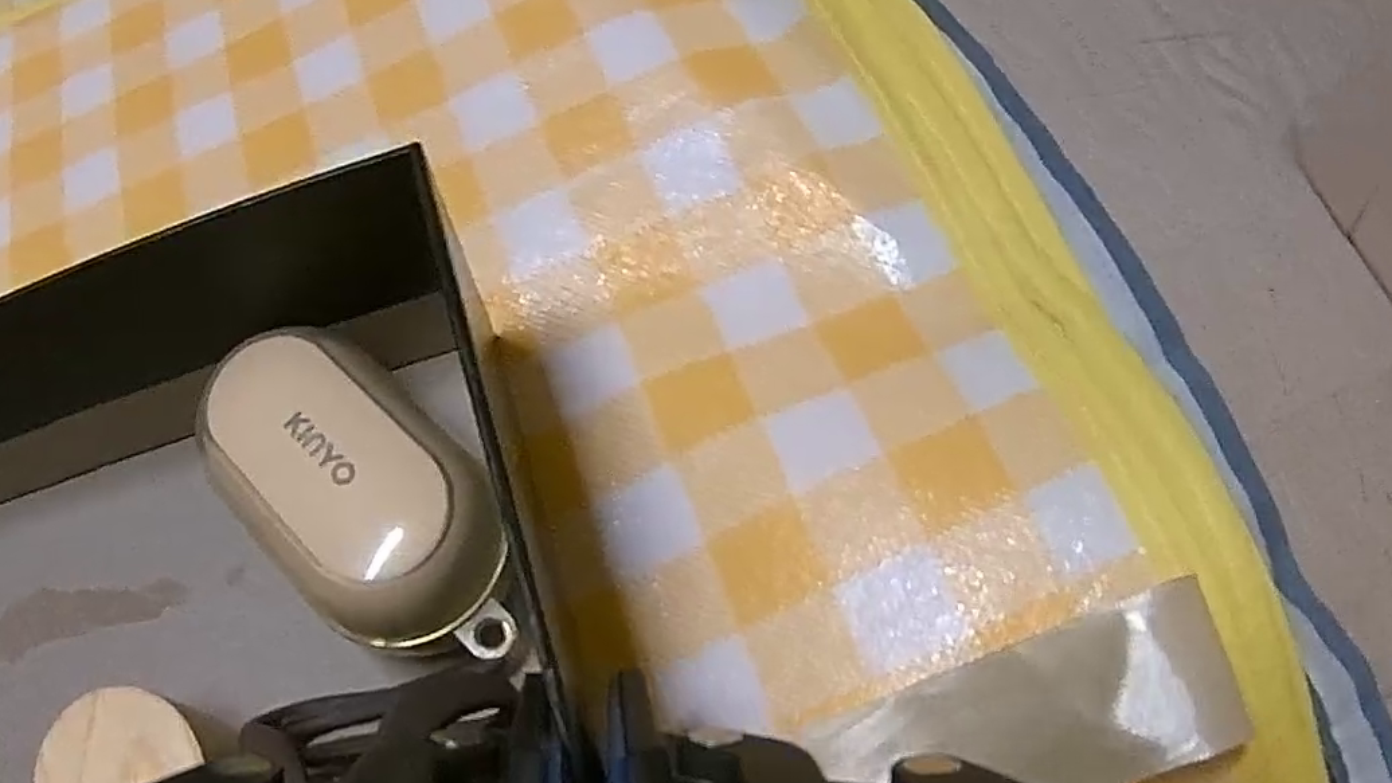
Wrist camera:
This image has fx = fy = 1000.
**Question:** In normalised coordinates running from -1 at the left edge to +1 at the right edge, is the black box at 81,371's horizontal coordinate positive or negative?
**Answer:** negative

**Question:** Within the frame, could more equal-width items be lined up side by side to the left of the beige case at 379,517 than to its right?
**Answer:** no

